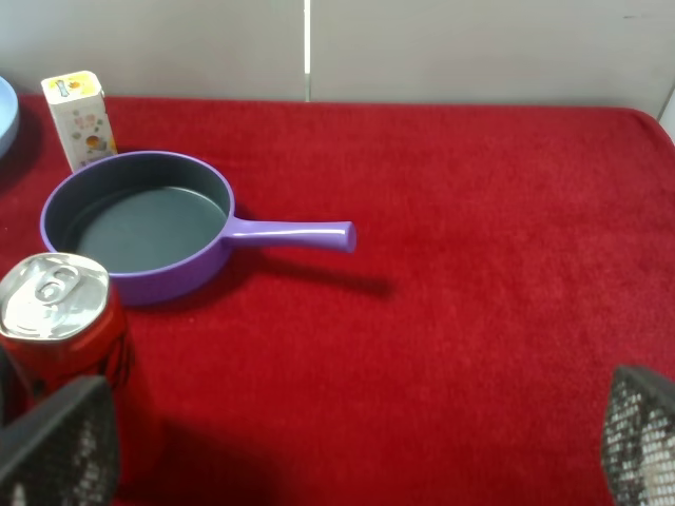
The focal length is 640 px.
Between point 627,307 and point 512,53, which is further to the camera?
point 512,53

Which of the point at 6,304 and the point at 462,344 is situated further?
the point at 462,344

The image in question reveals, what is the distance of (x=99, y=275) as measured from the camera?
0.30 meters

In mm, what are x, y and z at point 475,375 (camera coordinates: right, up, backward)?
(94, -85, -451)

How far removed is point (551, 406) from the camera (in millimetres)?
437

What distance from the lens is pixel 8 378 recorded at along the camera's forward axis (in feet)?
1.37

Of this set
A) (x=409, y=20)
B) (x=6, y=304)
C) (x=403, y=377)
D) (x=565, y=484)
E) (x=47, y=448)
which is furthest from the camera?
(x=409, y=20)

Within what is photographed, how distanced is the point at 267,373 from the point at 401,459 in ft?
0.35

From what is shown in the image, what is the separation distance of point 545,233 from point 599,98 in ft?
0.81

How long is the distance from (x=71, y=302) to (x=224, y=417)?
0.526 feet

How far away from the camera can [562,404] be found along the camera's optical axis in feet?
1.44

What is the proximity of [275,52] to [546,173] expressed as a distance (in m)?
0.30

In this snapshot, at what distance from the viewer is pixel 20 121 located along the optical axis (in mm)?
642

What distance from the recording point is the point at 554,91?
70.8 centimetres

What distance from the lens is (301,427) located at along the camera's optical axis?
0.42 m

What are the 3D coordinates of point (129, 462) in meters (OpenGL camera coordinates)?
(-0.119, -0.117, -0.365)

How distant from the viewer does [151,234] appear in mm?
528
